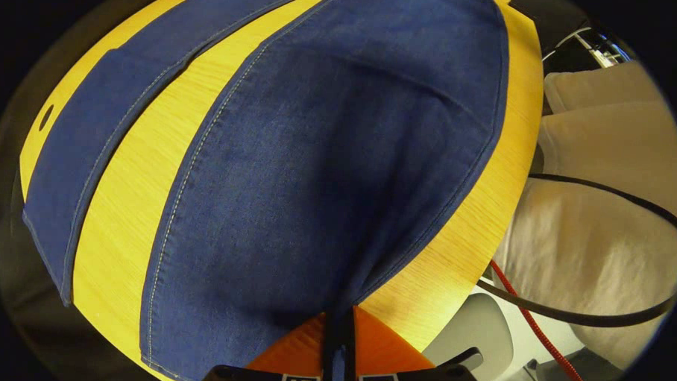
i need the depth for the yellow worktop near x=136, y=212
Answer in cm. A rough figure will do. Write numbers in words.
Thirteen centimetres
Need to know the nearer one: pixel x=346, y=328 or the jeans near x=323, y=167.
Pixel x=346, y=328
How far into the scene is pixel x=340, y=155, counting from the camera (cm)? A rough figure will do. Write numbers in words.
Thirteen centimetres
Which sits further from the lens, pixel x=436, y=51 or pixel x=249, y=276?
Pixel x=436, y=51
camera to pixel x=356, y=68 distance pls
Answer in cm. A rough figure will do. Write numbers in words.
Fourteen centimetres
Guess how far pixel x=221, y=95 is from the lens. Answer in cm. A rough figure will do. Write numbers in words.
Fourteen centimetres
